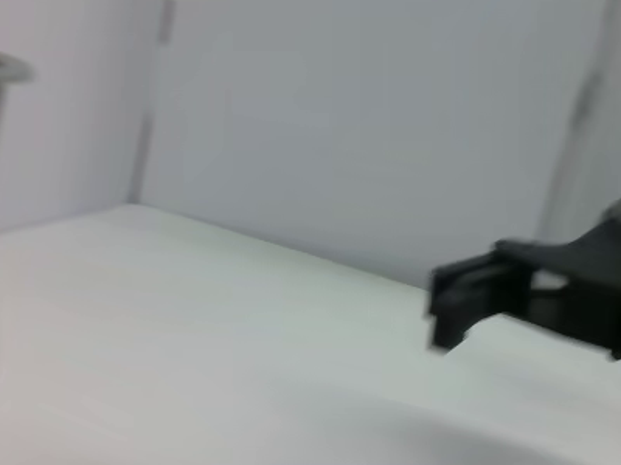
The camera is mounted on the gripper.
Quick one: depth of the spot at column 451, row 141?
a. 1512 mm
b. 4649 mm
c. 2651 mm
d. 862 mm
d
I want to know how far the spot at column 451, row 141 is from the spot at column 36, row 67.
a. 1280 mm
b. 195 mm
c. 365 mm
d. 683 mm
c
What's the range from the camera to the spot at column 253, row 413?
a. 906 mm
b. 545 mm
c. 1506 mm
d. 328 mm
b
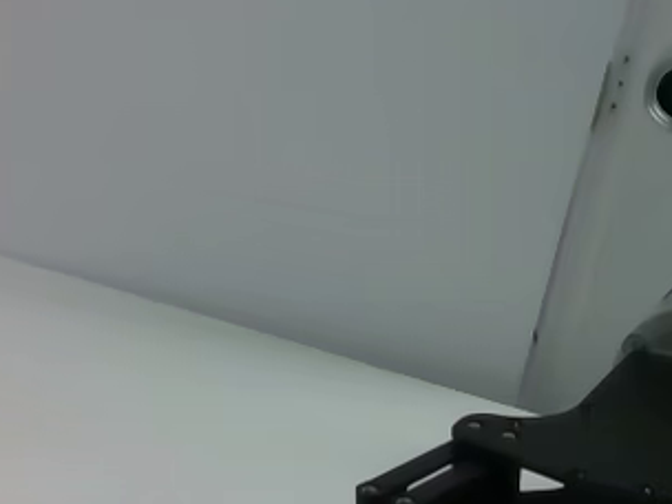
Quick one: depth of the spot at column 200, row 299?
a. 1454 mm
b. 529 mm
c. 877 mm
c
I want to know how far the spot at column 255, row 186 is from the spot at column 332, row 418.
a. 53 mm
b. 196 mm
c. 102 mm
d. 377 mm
b
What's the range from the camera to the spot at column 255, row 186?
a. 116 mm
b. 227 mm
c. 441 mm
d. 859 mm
d
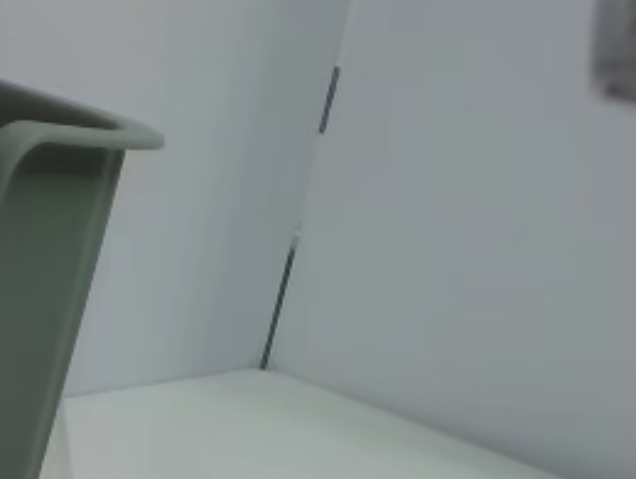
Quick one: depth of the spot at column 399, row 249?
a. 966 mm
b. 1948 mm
a
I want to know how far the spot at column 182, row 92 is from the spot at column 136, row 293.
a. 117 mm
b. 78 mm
a
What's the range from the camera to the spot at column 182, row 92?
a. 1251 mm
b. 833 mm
b
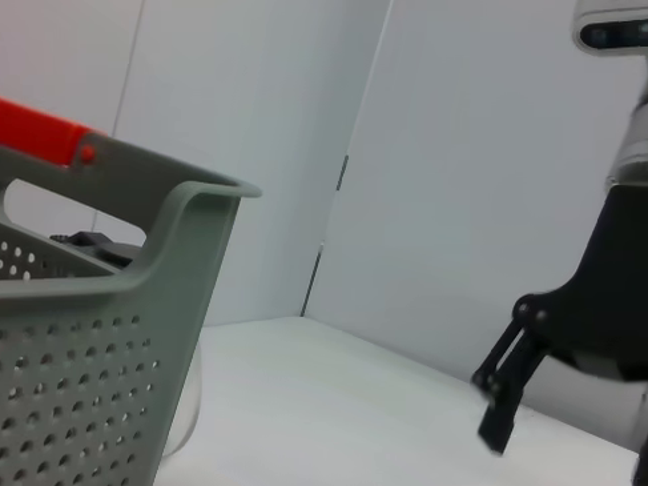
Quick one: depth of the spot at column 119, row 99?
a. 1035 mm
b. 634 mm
b
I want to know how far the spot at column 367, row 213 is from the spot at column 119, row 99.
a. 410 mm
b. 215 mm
a
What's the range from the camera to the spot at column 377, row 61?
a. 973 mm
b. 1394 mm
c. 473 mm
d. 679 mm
a
